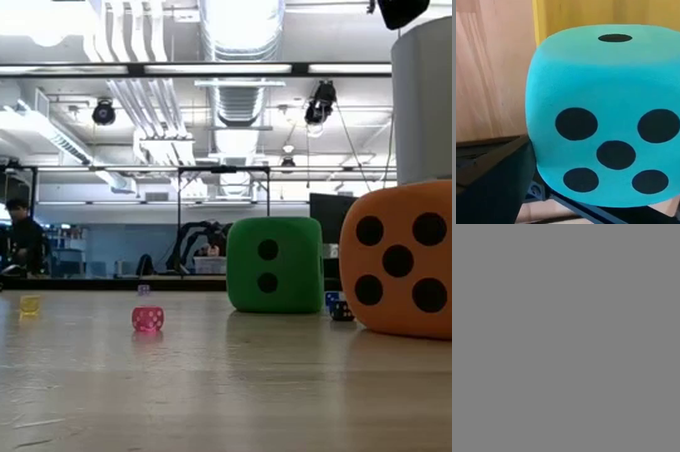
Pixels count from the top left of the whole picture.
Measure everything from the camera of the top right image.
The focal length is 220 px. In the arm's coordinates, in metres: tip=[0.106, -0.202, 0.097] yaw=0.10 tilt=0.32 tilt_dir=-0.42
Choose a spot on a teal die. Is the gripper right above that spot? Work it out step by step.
Teal die: pixel (617, 115)
Spot straight below the gripper: (619, 141)
Offset right in the image: about -0.007 m
Offset up in the image: about 0.024 m
Image right, in the arm's axes = (cos(yaw), sin(yaw)) = (cos(0.10), sin(0.10)) = (0.995, 0.100)
Image up, in the arm's axes = (-sin(yaw), cos(yaw)) = (-0.100, 0.995)
Move = offset right * image right + offset up * image up = -0.007 * (0.995, 0.100) + 0.024 * (-0.100, 0.995) = (-0.009, 0.023) m
Target = tip + move = (0.106, -0.202) + (-0.009, 0.023) = (0.097, -0.179) m
Length of the move = sqrt((-0.009)^2 + 0.023^2) = 0.025 m
Lined up (within 0.02 m)? 0.025 >= 0.02, so no
